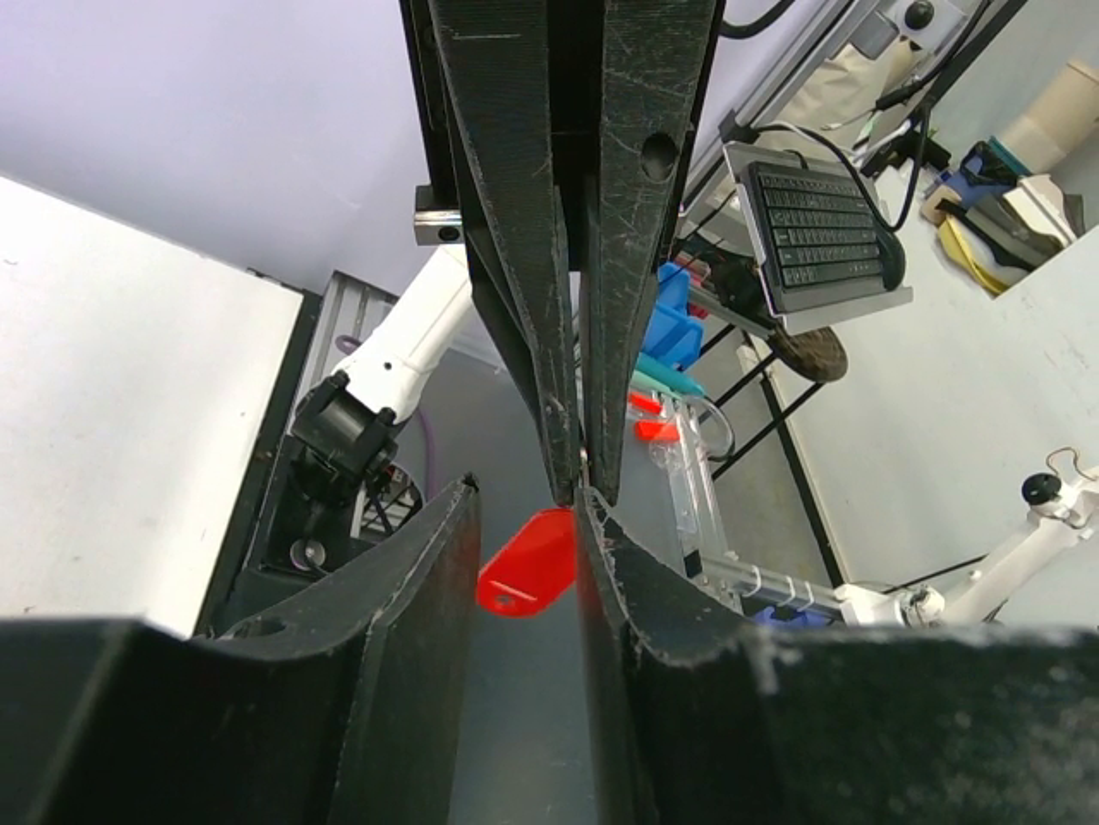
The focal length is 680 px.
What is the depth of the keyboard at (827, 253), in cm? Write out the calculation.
Physical size ≈ 14.2 cm
Opposite edges: (808, 171), (838, 300)
Apparent size = √((838 - 808)² + (300 - 171)²) = 132 px
Distance = focal length × physical size / apparent size = 680 × 14.2 / 132 = 73.2 cm
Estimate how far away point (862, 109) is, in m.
0.642
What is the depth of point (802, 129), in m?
0.633
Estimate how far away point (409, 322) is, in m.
0.532
